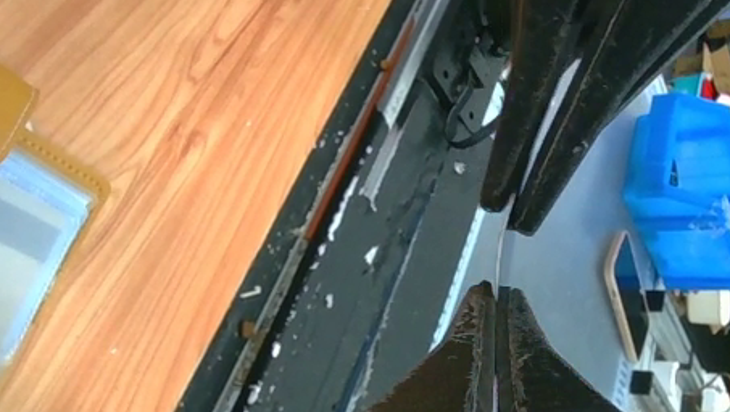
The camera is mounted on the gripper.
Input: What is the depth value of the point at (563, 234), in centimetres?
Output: 62.8 cm
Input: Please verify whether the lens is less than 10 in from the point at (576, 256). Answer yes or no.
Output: no
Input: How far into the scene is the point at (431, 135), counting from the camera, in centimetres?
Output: 46.8 cm
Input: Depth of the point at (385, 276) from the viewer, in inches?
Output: 16.7 in
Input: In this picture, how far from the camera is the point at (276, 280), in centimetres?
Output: 36.3 cm
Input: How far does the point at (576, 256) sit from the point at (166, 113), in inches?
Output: 17.9 in
